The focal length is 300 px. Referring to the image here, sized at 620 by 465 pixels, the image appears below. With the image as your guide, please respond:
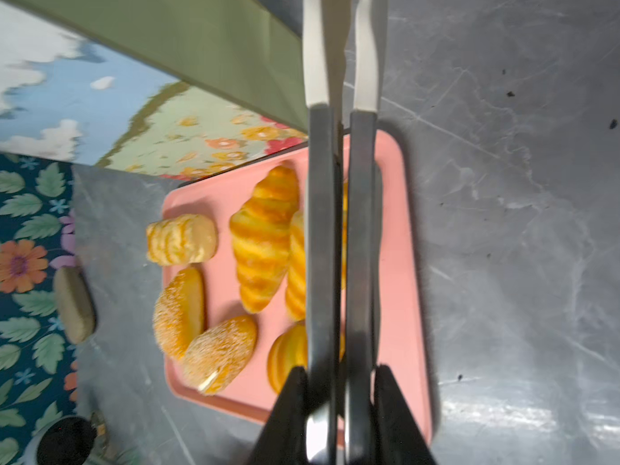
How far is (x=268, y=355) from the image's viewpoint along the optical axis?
300 mm

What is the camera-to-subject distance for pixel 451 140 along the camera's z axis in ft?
0.771

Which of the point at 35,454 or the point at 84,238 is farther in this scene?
the point at 84,238

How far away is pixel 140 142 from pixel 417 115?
0.853 ft

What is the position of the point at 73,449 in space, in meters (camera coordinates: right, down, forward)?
(-0.393, 0.338, 0.577)

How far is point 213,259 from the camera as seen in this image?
41.9cm

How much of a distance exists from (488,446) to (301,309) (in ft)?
0.580

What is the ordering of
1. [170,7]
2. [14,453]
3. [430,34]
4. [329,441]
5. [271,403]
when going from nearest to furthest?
[329,441] < [170,7] < [430,34] < [271,403] < [14,453]

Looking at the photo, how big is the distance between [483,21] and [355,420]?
277mm

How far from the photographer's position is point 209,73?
22.1cm

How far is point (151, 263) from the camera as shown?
52.4 cm

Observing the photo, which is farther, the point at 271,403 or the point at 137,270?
the point at 137,270

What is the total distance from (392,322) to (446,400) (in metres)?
0.067

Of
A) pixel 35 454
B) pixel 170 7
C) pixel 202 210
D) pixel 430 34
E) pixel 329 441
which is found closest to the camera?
pixel 329 441

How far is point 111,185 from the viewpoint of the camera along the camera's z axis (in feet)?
2.037

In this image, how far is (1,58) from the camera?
17.9 centimetres

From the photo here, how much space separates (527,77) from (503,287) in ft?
0.482

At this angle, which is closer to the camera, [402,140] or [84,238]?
[402,140]

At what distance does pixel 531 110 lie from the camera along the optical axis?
0.201 m

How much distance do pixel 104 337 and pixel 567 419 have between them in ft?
2.312

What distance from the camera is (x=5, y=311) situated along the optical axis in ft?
2.283

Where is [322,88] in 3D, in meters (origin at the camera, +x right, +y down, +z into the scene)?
(0.004, -0.035, 0.076)

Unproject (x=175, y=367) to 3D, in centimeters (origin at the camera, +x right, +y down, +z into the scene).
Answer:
(-19.0, 18.0, 47.1)
